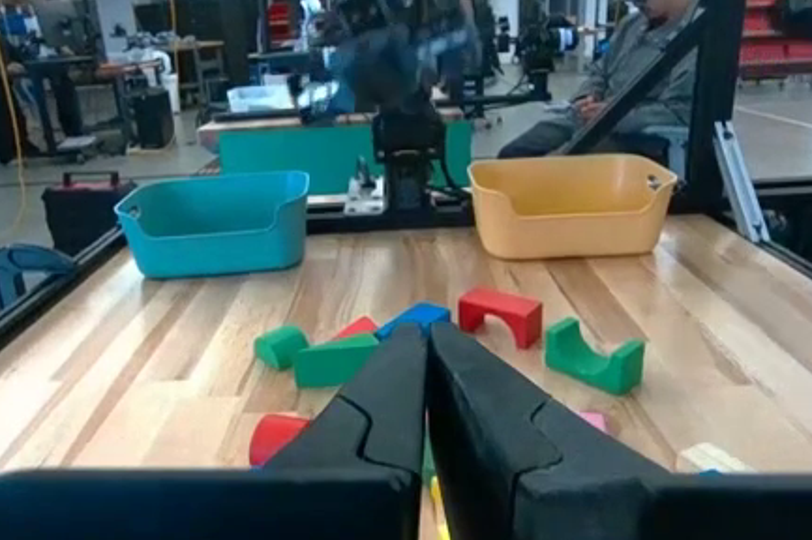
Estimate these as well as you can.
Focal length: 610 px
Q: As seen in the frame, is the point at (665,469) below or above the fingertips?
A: below
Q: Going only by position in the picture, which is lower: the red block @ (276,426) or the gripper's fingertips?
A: the red block @ (276,426)
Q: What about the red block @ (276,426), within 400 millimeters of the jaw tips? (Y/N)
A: Y
